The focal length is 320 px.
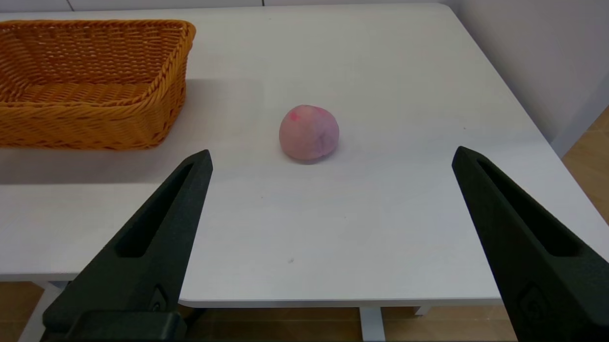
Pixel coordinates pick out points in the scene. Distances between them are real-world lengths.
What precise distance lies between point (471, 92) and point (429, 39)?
151mm

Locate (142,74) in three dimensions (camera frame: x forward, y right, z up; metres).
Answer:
(0.434, -0.223, 0.134)

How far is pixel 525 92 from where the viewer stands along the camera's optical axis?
41.0cm

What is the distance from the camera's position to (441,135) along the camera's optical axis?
356mm

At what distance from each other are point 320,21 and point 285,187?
0.389 meters

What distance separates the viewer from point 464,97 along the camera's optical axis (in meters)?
0.404

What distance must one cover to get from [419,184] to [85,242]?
0.308m

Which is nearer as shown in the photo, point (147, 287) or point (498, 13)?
point (147, 287)

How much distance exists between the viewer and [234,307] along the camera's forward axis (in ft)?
0.782

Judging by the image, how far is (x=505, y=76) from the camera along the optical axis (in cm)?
45.6

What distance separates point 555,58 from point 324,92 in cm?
26.5

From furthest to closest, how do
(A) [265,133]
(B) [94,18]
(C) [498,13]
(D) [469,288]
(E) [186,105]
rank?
(B) [94,18]
(C) [498,13]
(E) [186,105]
(A) [265,133]
(D) [469,288]

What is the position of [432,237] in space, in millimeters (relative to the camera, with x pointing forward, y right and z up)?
(268, 108, -57)

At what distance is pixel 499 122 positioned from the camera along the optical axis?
0.369 meters

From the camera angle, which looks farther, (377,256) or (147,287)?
(377,256)

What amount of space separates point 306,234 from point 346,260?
0.136ft

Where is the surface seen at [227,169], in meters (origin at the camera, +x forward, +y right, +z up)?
(0.328, -0.080, 0.002)

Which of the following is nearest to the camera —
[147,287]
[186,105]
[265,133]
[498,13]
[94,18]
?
[147,287]

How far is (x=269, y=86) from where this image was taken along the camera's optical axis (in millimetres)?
429

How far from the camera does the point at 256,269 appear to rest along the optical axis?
0.251 metres

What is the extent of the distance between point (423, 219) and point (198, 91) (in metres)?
0.325

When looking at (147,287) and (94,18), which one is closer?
(147,287)

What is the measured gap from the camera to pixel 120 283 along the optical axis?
68 millimetres
